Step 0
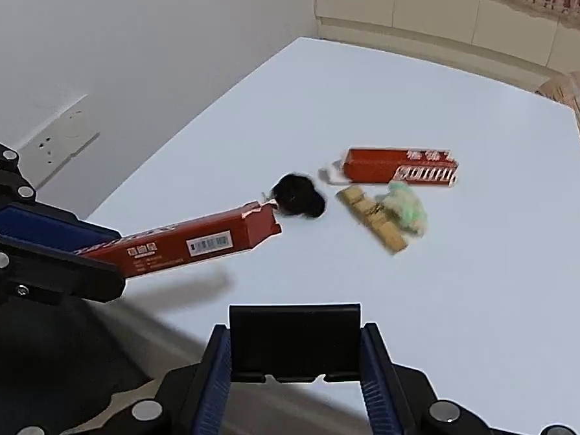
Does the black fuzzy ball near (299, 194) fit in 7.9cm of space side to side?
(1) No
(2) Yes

2

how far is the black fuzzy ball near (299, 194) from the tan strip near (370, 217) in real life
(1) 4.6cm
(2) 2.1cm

1

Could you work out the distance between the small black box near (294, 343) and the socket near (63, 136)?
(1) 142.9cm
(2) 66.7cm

2

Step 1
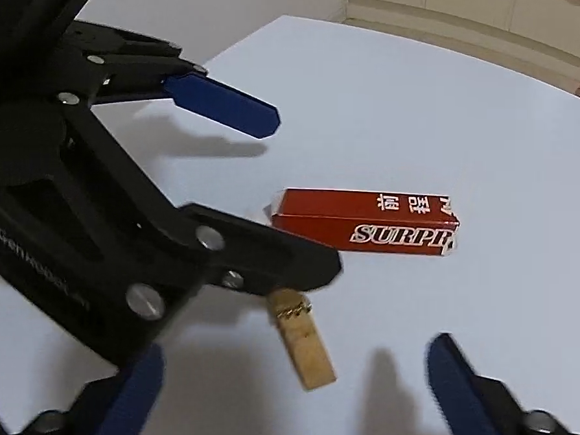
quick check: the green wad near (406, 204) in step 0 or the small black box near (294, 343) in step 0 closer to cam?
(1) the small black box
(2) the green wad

1

